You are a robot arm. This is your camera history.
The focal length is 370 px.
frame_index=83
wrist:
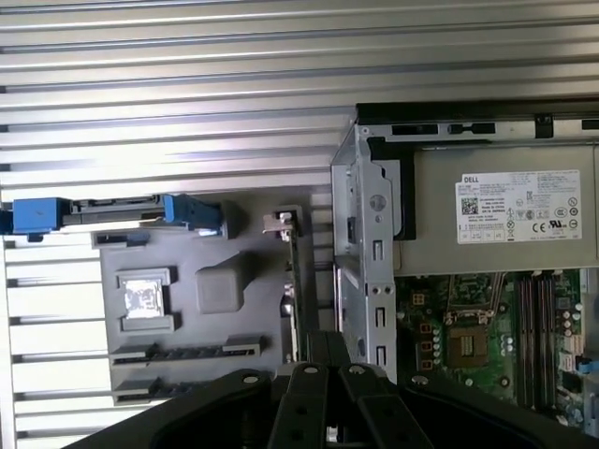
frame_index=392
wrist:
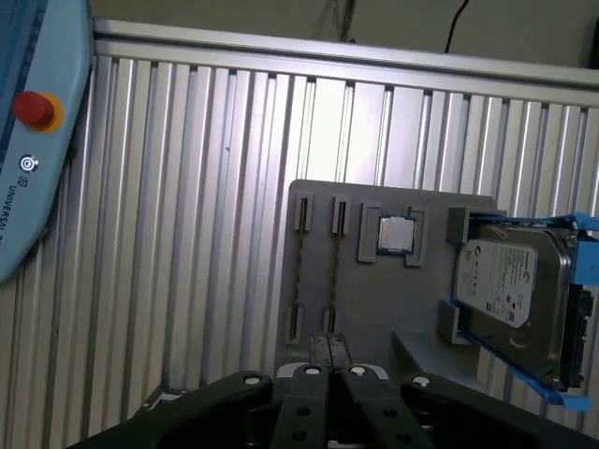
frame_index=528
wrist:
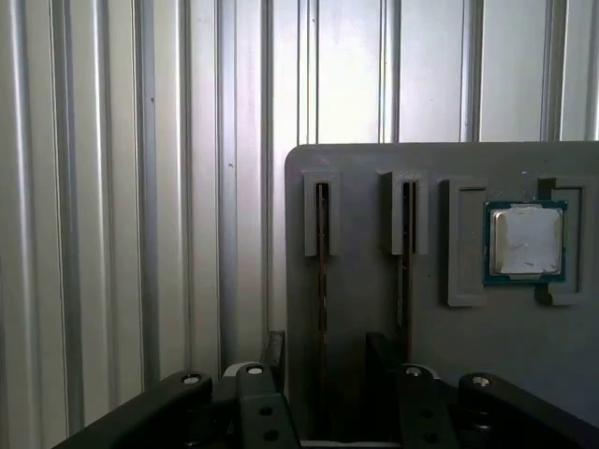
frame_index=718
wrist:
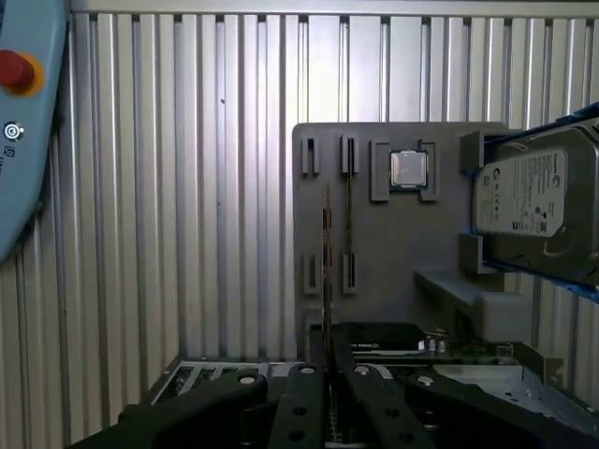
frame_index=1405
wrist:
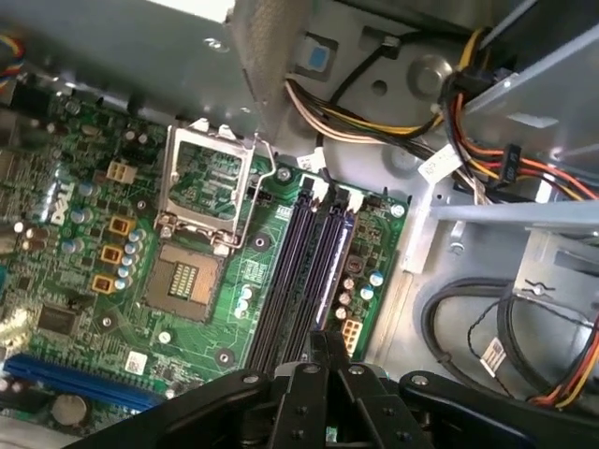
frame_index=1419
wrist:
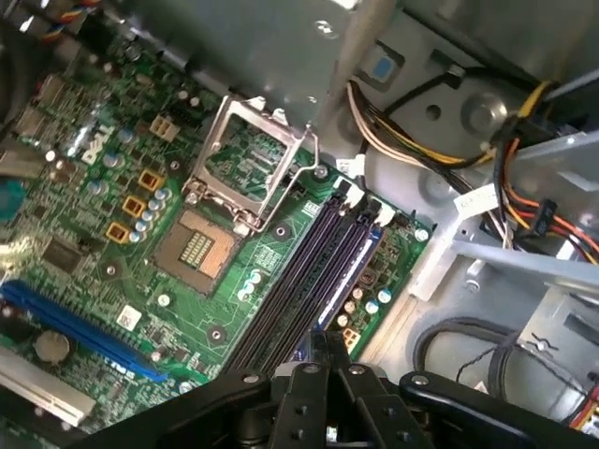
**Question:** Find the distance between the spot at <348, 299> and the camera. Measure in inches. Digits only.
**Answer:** 8.5

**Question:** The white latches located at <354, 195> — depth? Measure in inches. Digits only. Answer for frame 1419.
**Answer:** 8.1

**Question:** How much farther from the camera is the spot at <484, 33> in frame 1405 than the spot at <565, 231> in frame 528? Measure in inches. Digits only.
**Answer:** 1.3

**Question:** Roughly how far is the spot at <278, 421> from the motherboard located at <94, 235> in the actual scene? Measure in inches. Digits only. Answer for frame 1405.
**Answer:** 7.4

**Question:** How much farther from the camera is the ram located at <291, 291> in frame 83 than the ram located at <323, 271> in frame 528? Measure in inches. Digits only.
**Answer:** 5.5

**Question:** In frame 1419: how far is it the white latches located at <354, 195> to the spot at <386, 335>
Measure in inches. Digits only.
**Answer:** 3.9

